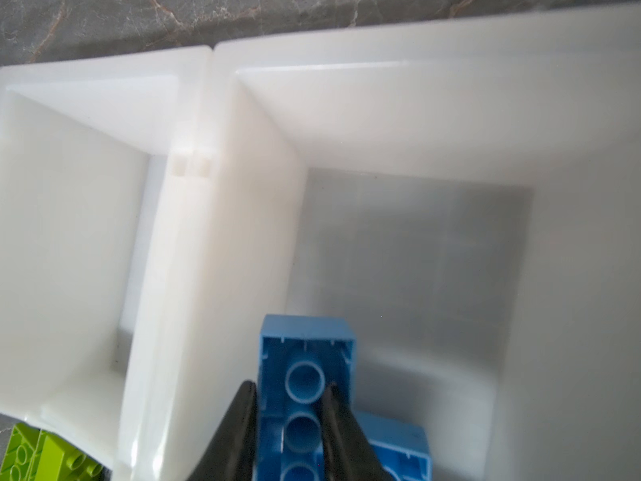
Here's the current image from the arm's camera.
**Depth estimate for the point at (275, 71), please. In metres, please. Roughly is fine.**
0.07

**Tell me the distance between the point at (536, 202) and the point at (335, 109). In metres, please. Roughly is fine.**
0.09

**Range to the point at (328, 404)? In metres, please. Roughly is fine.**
0.08

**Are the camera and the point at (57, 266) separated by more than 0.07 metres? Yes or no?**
Yes.

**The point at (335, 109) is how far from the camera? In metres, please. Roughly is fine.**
0.08

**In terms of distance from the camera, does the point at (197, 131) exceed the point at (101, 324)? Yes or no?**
No.

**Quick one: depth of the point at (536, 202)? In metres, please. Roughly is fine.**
0.12

